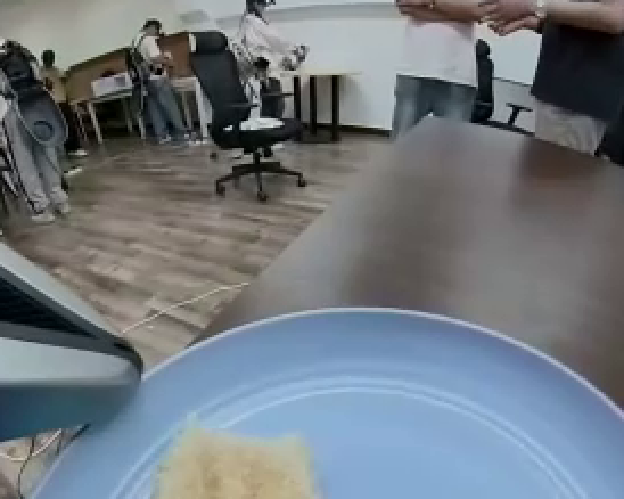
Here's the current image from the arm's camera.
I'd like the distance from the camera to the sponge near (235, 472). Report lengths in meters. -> approximately 0.108 meters
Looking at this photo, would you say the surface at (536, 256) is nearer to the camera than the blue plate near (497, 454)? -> no
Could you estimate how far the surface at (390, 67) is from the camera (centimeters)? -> approximately 398.5 centimeters
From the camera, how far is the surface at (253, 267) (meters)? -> approximately 1.733 meters
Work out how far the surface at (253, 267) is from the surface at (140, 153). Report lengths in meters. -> approximately 3.168 meters
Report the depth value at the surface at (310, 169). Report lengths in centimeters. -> approximately 311.5 centimeters
